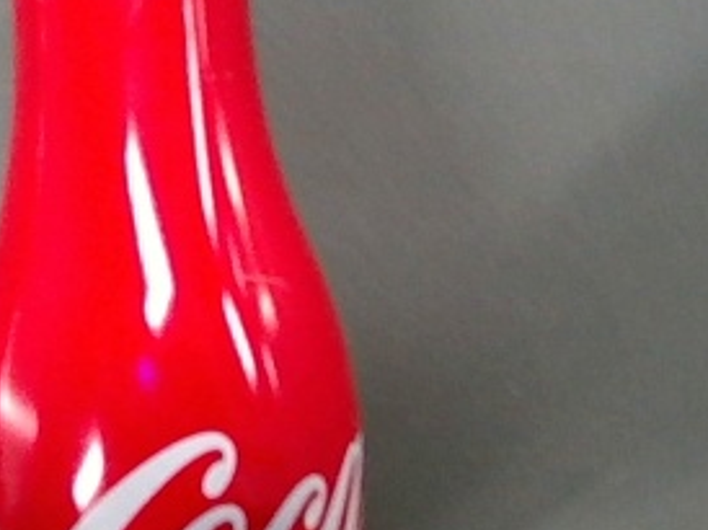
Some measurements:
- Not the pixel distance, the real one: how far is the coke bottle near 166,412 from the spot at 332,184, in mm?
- They're about 73 mm apart.
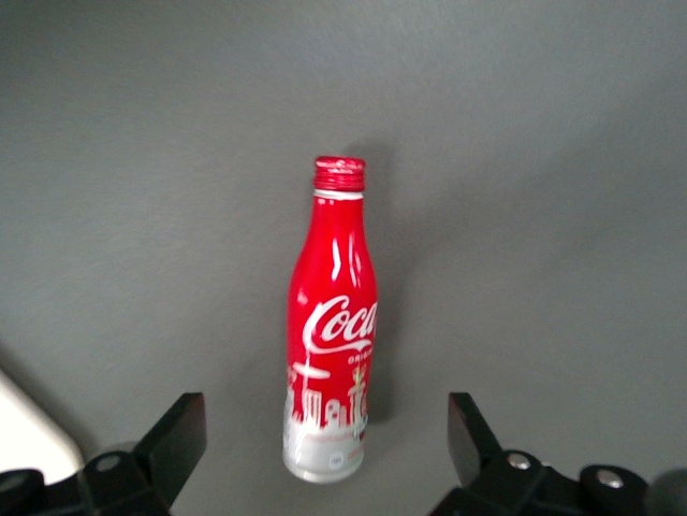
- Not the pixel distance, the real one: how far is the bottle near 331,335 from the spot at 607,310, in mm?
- They're about 184 mm apart.
